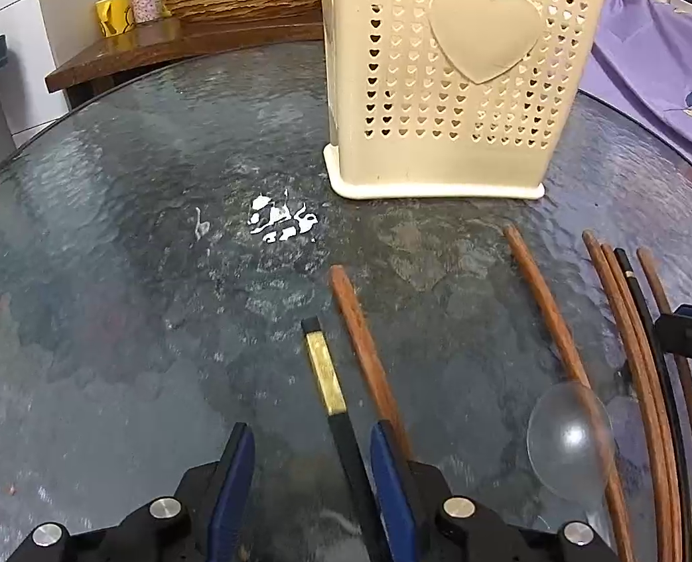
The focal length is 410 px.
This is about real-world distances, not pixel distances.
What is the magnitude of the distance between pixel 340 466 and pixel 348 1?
0.178m

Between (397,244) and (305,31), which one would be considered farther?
(305,31)

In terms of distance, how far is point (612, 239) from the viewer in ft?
0.708

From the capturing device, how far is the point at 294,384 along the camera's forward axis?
14.2cm

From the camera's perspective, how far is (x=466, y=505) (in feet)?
0.245

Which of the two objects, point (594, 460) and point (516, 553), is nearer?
point (516, 553)

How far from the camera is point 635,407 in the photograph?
13.7cm

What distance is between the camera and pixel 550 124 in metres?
0.197

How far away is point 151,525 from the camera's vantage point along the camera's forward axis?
0.063m

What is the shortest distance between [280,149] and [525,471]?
234 mm

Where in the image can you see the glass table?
(84, 280)

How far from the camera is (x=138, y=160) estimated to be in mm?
258

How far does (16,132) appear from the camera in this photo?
0.641 m

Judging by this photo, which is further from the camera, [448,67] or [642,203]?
[642,203]

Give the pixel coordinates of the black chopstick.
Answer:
(324, 369)

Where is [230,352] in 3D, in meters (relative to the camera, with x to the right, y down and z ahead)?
(-0.044, 0.027, 0.150)

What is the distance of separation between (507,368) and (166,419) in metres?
0.131

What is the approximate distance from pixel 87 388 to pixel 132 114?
0.296 metres

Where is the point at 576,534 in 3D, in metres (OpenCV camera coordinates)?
(0.050, 0.050, 0.062)
